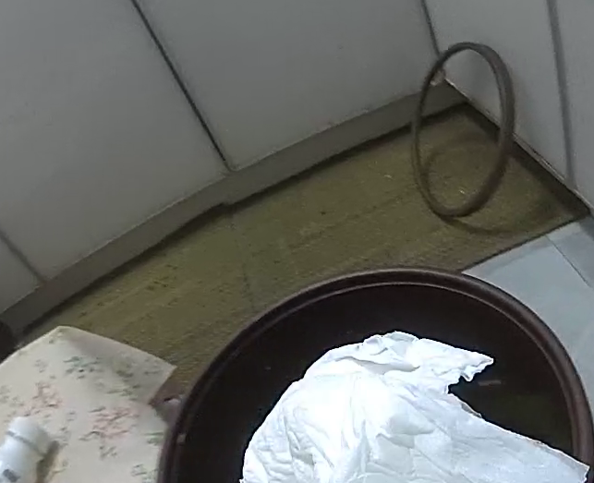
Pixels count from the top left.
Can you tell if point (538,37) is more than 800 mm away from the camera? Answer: No.
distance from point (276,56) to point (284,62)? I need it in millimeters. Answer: 16 mm.
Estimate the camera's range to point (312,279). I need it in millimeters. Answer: 833 mm.
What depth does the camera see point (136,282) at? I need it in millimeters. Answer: 1012 mm.
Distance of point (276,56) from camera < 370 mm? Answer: No.
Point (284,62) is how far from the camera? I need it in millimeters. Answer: 893 mm.
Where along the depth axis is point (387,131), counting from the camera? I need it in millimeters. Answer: 1008 mm.
